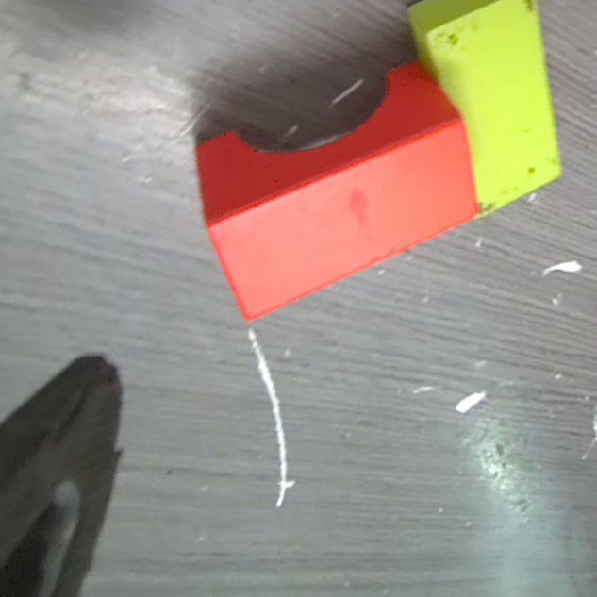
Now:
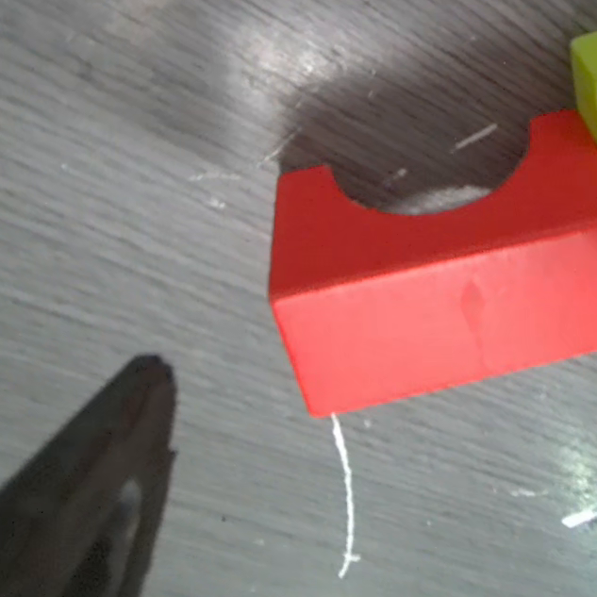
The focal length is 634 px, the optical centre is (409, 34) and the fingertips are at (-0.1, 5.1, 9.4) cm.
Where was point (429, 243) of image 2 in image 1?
[321, 164]
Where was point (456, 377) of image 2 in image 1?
[355, 267]
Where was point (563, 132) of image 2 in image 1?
[410, 76]
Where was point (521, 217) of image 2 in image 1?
[385, 134]
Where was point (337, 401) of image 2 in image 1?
[267, 302]
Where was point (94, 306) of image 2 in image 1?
[39, 290]
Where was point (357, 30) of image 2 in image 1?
[247, 20]
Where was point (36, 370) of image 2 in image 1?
out of view
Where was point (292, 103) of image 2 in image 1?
[201, 84]
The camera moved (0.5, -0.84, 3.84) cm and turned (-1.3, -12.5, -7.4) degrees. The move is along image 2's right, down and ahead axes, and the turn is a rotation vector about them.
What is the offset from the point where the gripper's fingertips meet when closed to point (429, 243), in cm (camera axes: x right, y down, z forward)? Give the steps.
In image 1: (321, 164)
Lens distortion: small
With the camera's turn undone = (321, 164) rotated by (1.3, 12.5, 7.4) degrees = (445, 145)
Parallax in y = 145 - 243 = -98 px
Pixels from centre = 145 - 34 = 111 px
Depth = (focal length × move down - pixels from centre × move ahead) / parallax = (634 × (-0.84) - 111 × 3.84) / (-98) = (-532.56 - 426.24) / (-98) = -958.8 / (-98) = 9.8 cm
Right of the camera ≈ 0.3 cm
Down from the camera ≈ 3.0 cm
From the fingertips = (right, down, depth) - fingertips = (0.3, 3.0, 9.8) - (-0.1, 5.1, 9.4) = (0.4, -2.1, 0.4) cm
Is that point where the fingertips would close? maybe
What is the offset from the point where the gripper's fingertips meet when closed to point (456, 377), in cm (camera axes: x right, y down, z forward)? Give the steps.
In image 1: (355, 267)
Lens distortion: small
With the camera's turn undone = (355, 267) rotated by (1.3, 12.5, 7.4) degrees = (465, 251)
Parallax in y = 251 - 377 = -126 px
Pixels from centre = 251 - 34 = 217 px
Depth = (focal length × move down - pixels from centre × move ahead) / parallax = (634 × (-0.84) - 217 × 3.84) / (-126) = (-532.56 - 833.28) / (-126) = -1365.84 / (-126) = 10.8 cm
Right of the camera ≈ 0.8 cm
Down from the camera ≈ 5.4 cm
From the fingertips = (right, down, depth) - fingertips = (0.8, 5.4, 10.8) - (-0.1, 5.1, 9.4) = (0.9, 0.3, 1.4) cm
Is that point where the fingertips would close? maybe
